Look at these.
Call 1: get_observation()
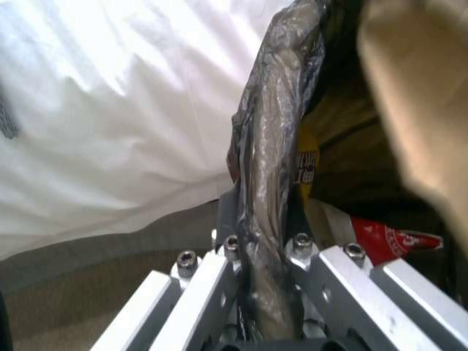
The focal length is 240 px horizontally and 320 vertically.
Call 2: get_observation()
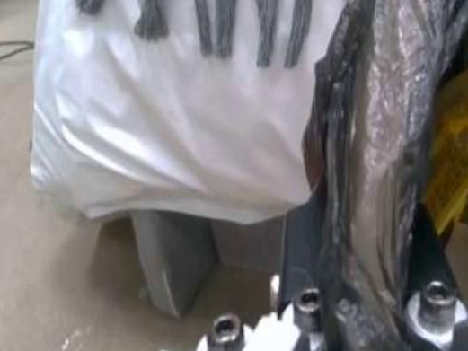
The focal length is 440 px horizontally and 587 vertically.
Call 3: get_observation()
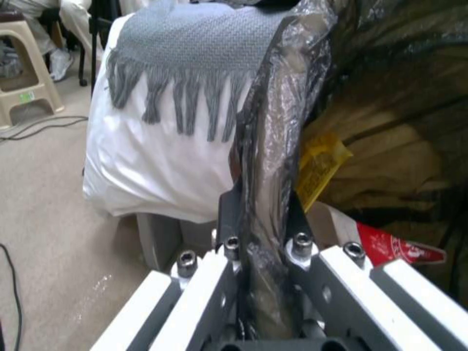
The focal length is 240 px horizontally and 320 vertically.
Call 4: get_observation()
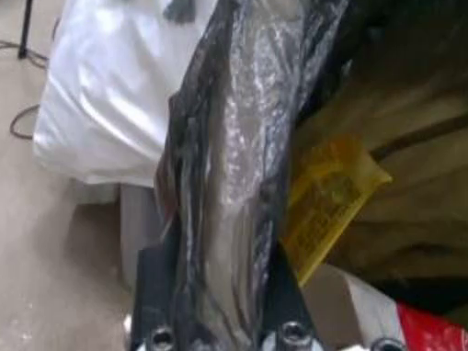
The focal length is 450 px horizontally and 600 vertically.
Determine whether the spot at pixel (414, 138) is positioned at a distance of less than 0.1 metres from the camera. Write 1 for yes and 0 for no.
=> 0
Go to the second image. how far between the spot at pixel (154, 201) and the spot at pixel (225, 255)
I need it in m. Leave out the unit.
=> 0.232
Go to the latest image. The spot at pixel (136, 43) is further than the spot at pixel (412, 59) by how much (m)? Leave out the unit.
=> 0.389
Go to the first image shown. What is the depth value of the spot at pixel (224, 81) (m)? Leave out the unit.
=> 0.270
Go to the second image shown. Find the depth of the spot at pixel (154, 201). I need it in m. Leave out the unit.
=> 0.603
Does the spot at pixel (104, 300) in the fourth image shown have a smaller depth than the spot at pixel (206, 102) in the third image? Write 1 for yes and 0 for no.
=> 0
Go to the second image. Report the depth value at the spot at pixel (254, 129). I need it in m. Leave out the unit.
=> 0.470
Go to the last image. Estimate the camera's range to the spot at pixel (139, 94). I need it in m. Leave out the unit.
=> 0.595
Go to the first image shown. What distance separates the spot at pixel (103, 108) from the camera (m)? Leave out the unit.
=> 0.264
